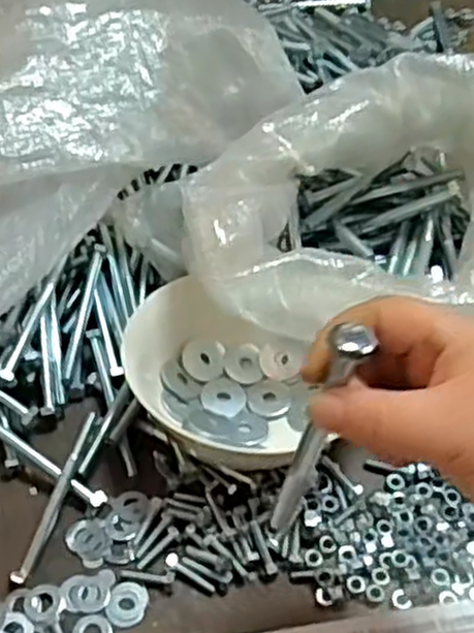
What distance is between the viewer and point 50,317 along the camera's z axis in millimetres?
496

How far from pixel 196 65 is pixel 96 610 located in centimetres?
34.9

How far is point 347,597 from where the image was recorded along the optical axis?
1.329 feet

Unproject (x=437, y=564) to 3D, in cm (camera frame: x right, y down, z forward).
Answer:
(10.6, 13.1, 41.4)

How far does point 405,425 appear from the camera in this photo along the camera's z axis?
0.884 ft

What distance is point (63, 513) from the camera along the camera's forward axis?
437 mm

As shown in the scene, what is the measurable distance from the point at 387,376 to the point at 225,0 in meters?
0.367

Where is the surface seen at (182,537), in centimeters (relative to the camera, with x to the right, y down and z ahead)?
(-3.0, 11.9, 42.2)

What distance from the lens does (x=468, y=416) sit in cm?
26.6

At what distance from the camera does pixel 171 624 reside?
39.8 cm

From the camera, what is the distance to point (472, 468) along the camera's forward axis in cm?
26.2

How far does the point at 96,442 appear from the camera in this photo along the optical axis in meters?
0.449

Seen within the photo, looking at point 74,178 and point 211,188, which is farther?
point 74,178

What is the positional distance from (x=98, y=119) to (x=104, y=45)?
0.173 ft

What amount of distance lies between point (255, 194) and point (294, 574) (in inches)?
8.04

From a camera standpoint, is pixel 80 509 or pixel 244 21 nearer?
pixel 80 509

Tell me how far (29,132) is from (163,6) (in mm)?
141

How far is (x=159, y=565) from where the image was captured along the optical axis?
41.5cm

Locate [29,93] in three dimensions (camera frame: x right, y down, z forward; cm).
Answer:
(-12.3, -13.2, 47.3)

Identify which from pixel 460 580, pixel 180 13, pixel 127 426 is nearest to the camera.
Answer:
pixel 460 580

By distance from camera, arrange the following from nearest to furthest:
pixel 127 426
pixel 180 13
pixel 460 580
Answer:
pixel 460 580 → pixel 127 426 → pixel 180 13

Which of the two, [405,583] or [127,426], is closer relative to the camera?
[405,583]

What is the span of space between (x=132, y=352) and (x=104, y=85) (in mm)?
176
